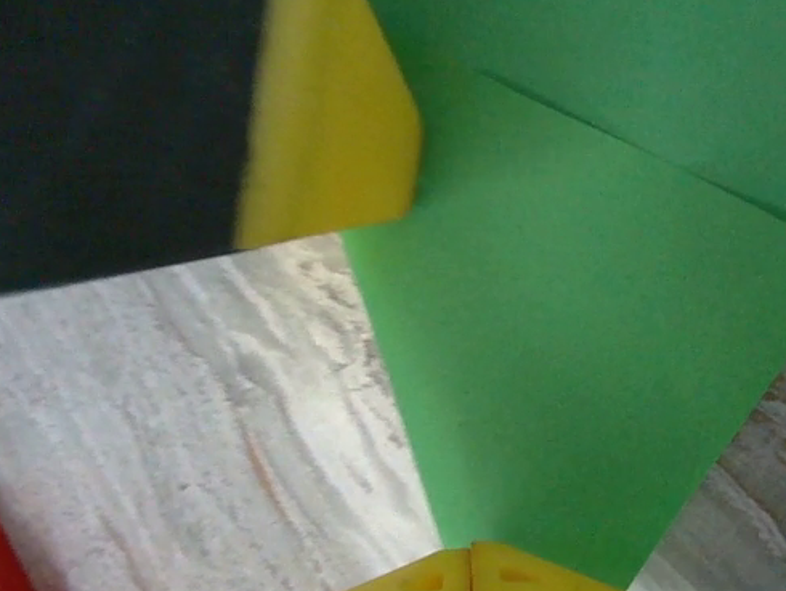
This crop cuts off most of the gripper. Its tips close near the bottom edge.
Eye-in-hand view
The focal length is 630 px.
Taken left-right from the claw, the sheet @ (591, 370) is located 1.7 cm right.
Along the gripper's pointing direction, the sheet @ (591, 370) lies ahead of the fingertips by 1.1 cm.
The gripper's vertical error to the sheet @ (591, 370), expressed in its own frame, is 2.9 cm up.
